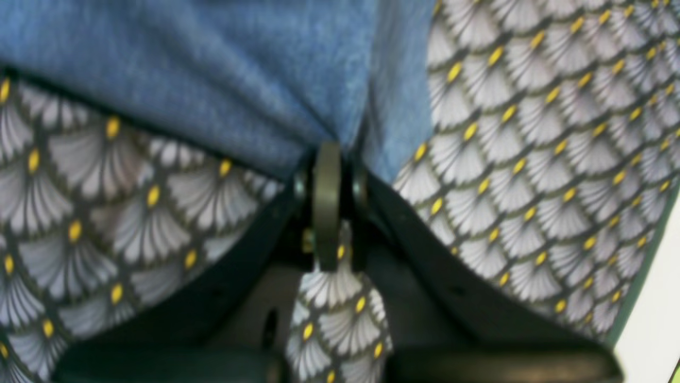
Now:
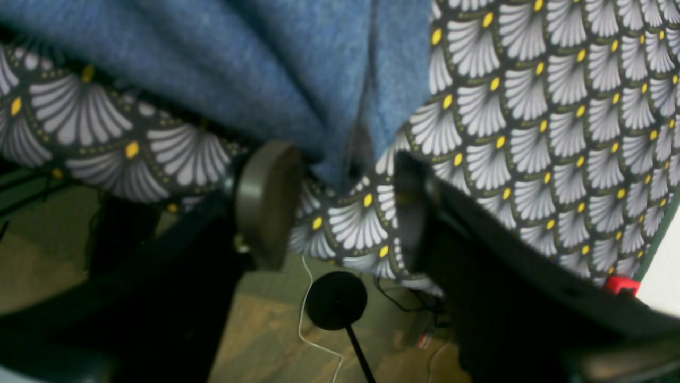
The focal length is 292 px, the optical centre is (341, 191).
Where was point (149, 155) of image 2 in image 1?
moved
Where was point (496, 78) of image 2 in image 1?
[328, 374]
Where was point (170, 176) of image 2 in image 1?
moved
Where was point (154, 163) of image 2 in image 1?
moved
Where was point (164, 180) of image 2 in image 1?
moved
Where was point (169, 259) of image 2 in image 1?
on the gripper
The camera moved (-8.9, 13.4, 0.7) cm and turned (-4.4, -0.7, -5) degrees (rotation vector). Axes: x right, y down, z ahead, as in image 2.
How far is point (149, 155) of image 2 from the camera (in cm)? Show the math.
In image 1: it moved, so can't triangulate
Estimated depth ≈ 11.1 cm
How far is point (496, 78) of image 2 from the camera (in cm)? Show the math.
In image 1: (328, 374)
Lens distortion: small
Corrected for the turn = (328, 374) rotated by (4.4, 0.7, 5) degrees = (318, 342)
Parallax in y = 342 − 78 = 264 px
Pixels from centre = 342 − 191 = 151 px
Depth = (focal length × move down − pixels from centre × move ahead) / parallax = (292 × 13.4 − 151 × 0.7) / 264 = (3912.8 − 105.7) / 264 = 3807.1 / 264 = 14.4 cm
